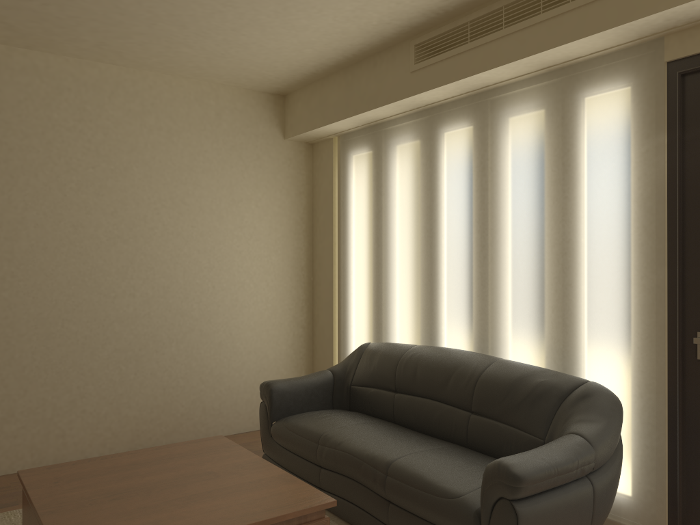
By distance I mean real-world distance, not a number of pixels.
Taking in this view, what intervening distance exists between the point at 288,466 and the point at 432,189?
2.14 metres

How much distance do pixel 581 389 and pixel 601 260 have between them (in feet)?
2.33

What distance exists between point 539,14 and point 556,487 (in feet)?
8.44

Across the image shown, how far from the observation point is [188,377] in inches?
197

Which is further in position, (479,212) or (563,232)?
(479,212)

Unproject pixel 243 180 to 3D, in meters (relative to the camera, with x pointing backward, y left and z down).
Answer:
(-5.29, 0.93, -0.72)

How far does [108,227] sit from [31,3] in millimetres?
1648

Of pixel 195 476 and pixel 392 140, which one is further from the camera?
pixel 392 140

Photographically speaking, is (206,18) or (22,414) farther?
(22,414)

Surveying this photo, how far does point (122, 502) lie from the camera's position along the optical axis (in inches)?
99.0

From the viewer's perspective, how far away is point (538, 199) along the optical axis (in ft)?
11.8

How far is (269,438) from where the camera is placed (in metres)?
4.17

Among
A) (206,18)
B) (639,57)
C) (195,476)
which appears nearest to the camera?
(195,476)

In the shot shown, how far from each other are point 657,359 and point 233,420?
137 inches

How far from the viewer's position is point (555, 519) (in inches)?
101

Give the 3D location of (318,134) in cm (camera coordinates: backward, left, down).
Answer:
(-529, 28, -112)

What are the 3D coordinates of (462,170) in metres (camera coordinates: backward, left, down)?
(-4.10, -0.76, -0.62)

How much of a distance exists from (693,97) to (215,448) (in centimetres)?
299

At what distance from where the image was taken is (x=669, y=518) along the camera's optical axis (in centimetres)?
298

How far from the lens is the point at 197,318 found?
504 centimetres

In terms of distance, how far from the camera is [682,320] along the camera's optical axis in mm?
2945

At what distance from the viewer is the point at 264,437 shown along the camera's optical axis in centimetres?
422

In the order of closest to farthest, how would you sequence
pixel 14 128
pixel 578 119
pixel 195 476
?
1. pixel 195 476
2. pixel 578 119
3. pixel 14 128
